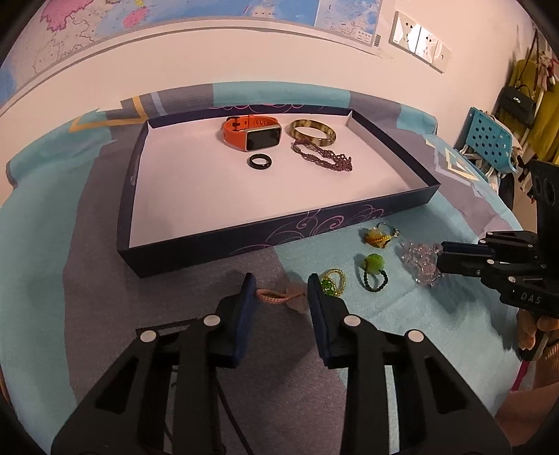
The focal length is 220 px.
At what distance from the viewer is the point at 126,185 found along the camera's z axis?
0.414ft

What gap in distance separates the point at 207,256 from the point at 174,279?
0.027m

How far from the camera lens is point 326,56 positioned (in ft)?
0.939

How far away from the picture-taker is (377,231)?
160 millimetres

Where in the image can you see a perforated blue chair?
[489,138]

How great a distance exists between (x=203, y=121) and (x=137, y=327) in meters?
0.227

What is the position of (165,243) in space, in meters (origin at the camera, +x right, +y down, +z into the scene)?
(-0.062, 0.009, 0.102)

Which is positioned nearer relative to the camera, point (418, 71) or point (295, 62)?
point (295, 62)

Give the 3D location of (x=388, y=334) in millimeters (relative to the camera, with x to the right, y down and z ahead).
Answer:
(44, 44, 72)

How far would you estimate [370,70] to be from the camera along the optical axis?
328mm

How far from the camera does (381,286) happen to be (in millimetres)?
136

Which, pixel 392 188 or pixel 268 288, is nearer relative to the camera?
pixel 268 288

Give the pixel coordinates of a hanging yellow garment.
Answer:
(545, 116)

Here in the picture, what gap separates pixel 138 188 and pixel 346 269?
186mm

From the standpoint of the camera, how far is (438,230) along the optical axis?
0.619 ft

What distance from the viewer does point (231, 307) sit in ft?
0.297

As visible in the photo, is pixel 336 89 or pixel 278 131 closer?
pixel 278 131

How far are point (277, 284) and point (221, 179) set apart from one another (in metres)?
0.105

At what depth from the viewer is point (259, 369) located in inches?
3.80
